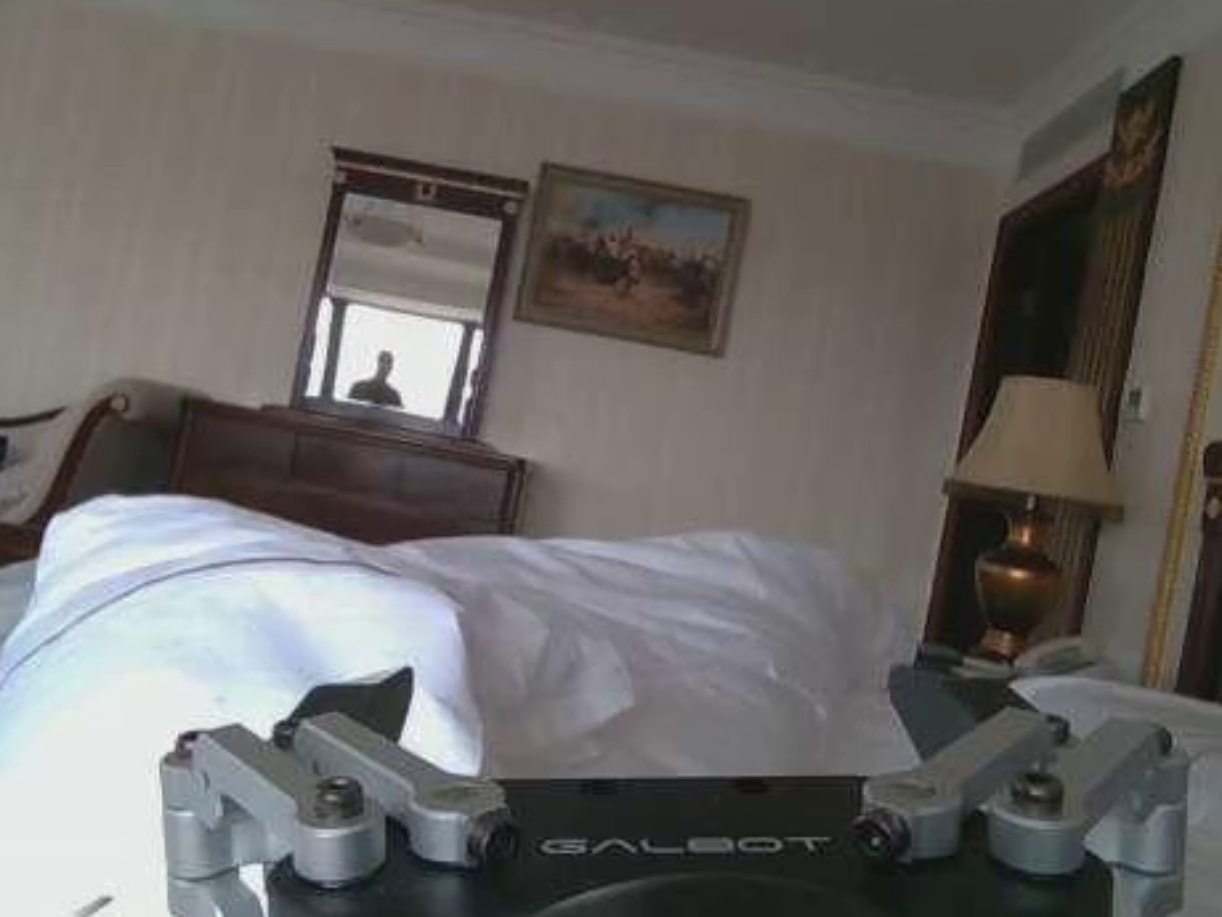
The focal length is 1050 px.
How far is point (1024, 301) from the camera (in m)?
3.766
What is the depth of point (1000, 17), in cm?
324.5
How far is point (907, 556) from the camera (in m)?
3.936
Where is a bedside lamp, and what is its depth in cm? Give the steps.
Pixel: (1037, 447)
Endpoints: (1010, 379), (1052, 601)
Apparent size = sqrt((1052 - 1010)**2 + (601 - 379)**2) = 226 px
Real size ~ 56.3 cm
Distance = focal length * real size / apparent size = 1050 * 56.3 / 226 = 261.6 cm
